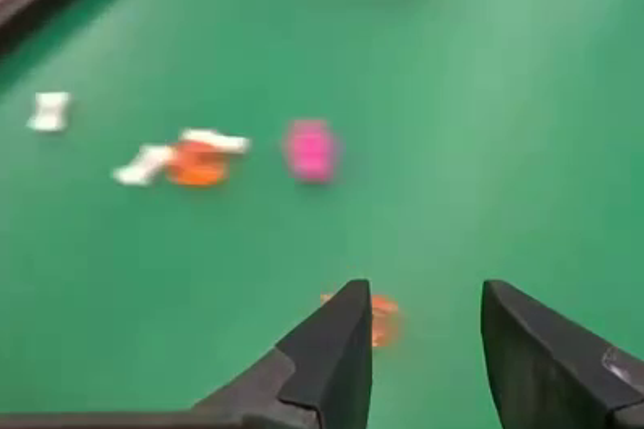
gap between jaw tips and the orange trinket at [384, 321]?
a. 22.1 cm
b. 10.5 cm
c. 46.4 cm

b

